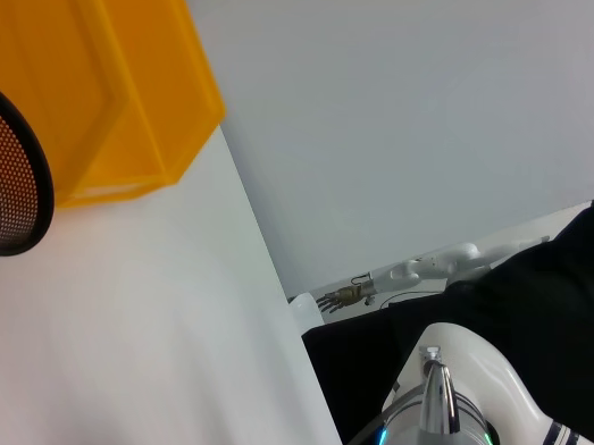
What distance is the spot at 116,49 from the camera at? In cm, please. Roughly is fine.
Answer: approximately 39 cm
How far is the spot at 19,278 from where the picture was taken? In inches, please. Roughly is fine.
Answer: approximately 17 in
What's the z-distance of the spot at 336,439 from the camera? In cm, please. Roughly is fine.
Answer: approximately 83 cm
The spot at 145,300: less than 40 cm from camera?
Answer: no
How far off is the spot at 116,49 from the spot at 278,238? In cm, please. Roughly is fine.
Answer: approximately 50 cm
